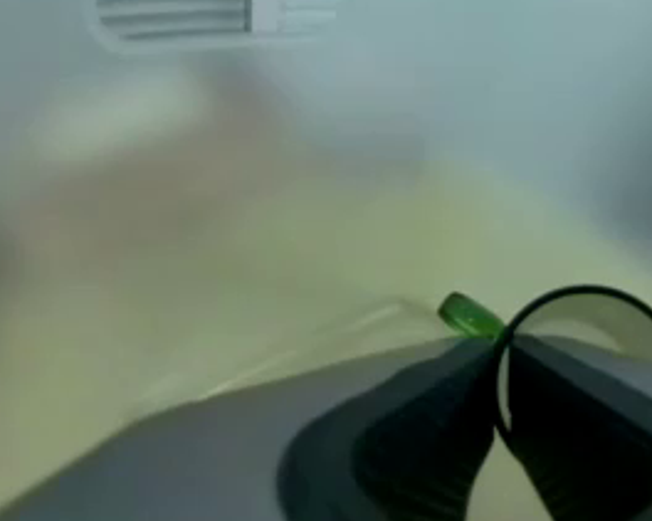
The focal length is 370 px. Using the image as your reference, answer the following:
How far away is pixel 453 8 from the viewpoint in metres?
0.429

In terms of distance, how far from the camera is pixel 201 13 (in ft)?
1.251

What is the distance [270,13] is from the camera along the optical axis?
391mm

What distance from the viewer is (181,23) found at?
38.5 cm

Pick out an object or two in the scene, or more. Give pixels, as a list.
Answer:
- cup [589, 302]

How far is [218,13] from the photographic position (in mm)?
386

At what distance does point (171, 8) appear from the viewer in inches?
14.53

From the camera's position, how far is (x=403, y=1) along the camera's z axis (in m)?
0.416

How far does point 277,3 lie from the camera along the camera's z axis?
0.385m
